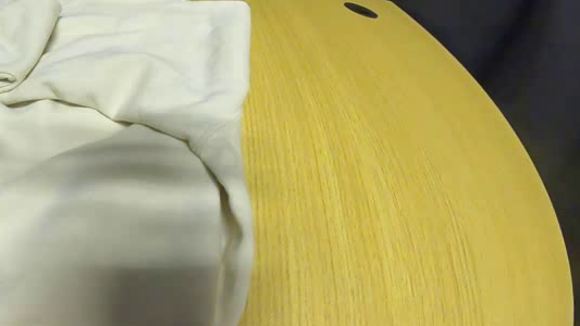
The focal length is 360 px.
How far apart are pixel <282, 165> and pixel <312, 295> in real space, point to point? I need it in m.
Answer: 0.092 m or so.
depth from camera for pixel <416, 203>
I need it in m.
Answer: I'd estimate 0.243 m.
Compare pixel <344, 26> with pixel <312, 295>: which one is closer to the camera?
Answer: Pixel <312, 295> is in front.
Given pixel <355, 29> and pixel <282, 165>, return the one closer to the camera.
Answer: It's pixel <282, 165>.
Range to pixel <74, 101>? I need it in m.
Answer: Roughly 0.191 m from the viewpoint.
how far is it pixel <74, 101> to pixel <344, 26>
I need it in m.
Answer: Roughly 0.380 m in a straight line.
